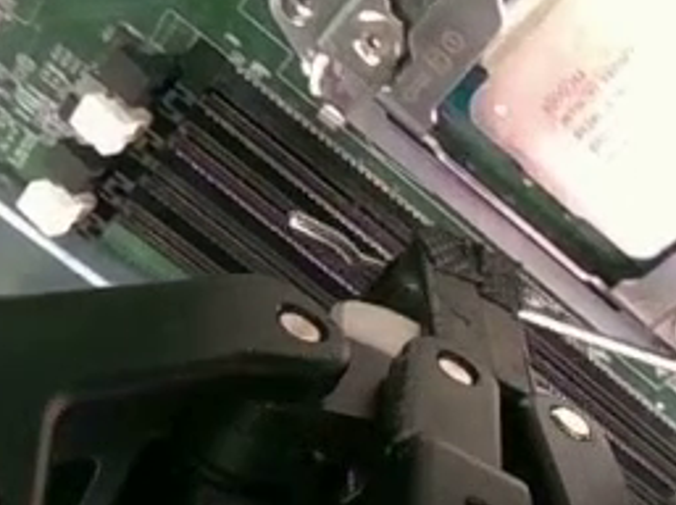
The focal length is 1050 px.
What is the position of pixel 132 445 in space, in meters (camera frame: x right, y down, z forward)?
(-0.019, 0.018, 0.095)

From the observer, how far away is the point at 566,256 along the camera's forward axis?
16.9 centimetres

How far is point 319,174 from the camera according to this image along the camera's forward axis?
0.582 ft

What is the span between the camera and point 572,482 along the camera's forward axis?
10.9 cm

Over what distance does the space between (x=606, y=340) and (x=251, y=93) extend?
0.240 feet

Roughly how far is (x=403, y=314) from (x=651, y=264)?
0.154 ft

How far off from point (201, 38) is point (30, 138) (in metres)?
0.041

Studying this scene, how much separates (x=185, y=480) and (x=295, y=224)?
0.275ft

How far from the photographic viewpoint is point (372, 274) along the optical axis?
185 millimetres

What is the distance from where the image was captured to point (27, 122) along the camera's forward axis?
0.622 feet

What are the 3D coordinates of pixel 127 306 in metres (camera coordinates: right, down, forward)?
(-0.020, 0.005, 0.099)

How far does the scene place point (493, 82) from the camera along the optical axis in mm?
155

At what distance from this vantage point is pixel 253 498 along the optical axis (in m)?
0.107

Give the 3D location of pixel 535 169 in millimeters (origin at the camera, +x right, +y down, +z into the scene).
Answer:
(30, -12, 160)

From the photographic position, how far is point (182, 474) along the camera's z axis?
104 mm

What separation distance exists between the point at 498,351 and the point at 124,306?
53mm

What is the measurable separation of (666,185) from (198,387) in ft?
0.288

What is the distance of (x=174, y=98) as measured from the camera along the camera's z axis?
0.533ft
